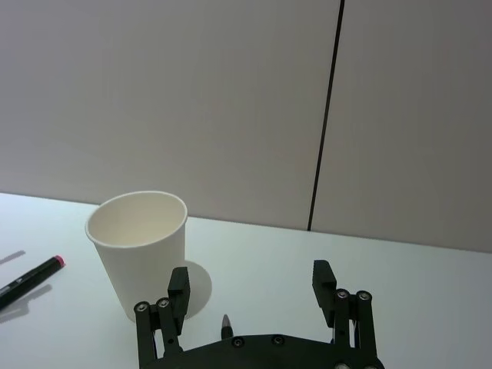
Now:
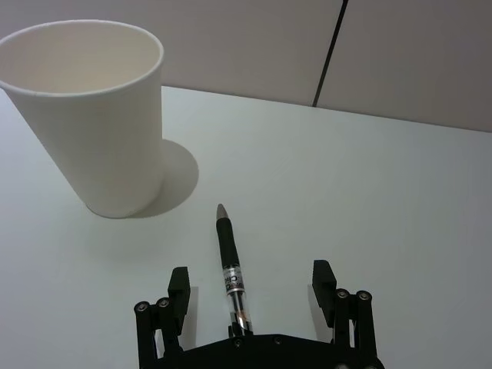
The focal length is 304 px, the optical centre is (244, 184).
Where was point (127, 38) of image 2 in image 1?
[165, 200]
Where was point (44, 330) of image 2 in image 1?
out of view
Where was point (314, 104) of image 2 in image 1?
[309, 228]
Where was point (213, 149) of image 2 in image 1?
[224, 268]
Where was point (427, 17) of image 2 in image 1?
[376, 170]
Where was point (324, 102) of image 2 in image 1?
[316, 227]
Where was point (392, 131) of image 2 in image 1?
[371, 250]
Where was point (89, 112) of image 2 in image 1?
[139, 254]
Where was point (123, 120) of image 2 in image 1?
[159, 257]
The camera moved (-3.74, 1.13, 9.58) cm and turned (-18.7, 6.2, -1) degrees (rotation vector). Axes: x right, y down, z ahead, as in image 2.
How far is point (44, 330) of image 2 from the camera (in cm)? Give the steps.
In image 1: out of view, so can't triangulate
Estimated depth: about 20.1 cm
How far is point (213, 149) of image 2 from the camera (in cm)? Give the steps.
In image 1: (224, 268)
Lens distortion: small
Corrected for the turn = (224, 268) rotated by (18.7, -6.2, 1) degrees = (191, 166)
Disparity in x = 191 - 213 = -22 px
Pixels from centre = 191 - 244 = -53 px
Depth = (focal length * move right - pixels from centre * move ahead) / disparity = (304 * (-3.74) - (-53) * 9.58) / (-22) = (-1136.96 - (-507.74)) / (-22) = -629.22 / (-22) = 28.6 cm
